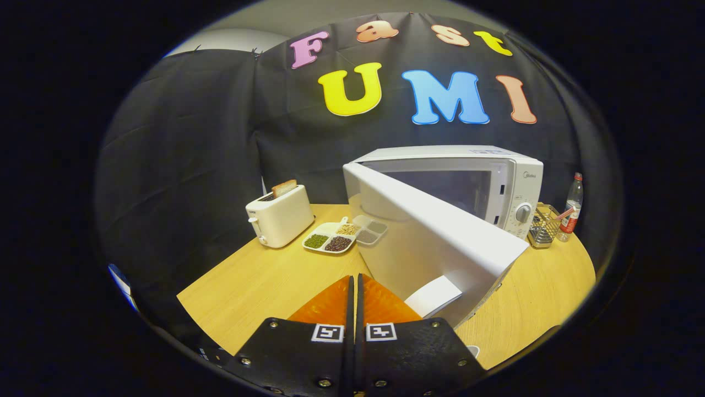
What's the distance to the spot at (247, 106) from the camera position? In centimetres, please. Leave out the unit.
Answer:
70.1
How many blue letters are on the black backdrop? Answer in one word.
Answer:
One
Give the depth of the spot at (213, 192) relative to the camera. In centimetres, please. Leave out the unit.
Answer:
63.7
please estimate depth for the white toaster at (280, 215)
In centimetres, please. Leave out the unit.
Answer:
49.6
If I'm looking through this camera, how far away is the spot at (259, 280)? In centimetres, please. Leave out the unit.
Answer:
37.3
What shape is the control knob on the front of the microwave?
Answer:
The control knob is round.
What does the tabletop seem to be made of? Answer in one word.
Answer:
Wood
